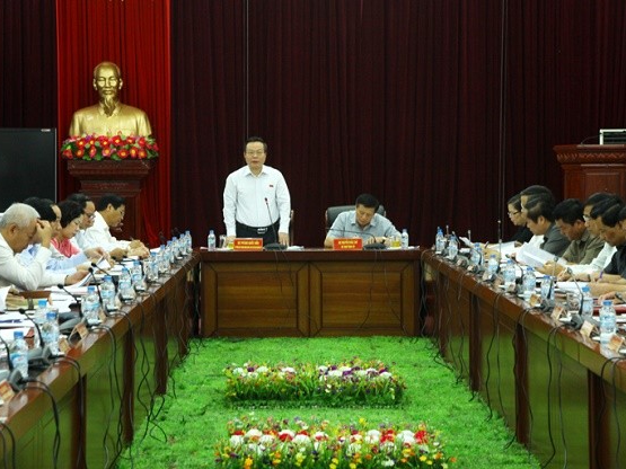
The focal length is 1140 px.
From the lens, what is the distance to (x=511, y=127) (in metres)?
11.0

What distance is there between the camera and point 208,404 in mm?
5591

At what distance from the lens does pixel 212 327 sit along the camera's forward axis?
7.75 meters

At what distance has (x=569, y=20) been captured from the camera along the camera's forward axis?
10880 millimetres

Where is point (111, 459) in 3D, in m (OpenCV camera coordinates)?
(-0.74, 0.83, 4.19)

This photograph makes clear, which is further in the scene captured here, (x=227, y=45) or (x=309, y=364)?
(x=227, y=45)

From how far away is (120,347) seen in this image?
14.4 ft

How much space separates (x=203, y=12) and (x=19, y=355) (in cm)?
833

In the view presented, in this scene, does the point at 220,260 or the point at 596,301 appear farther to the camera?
the point at 220,260

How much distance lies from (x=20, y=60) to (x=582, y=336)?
824cm

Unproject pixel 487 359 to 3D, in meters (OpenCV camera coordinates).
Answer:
(0.82, 0.59, 5.40)

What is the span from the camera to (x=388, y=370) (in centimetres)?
605

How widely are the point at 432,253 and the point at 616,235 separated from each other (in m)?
2.10

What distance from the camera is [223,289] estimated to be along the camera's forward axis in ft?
25.5

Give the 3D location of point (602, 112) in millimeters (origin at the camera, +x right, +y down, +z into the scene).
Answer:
(2764, -1167, 10924)

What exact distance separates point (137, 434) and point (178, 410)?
1.92ft

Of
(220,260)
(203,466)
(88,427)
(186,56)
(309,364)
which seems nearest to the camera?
(88,427)

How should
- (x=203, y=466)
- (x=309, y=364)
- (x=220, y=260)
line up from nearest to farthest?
(x=203, y=466) < (x=309, y=364) < (x=220, y=260)

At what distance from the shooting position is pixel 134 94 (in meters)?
10.6

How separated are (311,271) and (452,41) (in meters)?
4.03

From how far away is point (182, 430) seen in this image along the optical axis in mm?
5047

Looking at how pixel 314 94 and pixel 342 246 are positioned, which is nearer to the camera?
pixel 342 246

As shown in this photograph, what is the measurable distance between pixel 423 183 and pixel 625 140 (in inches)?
77.6
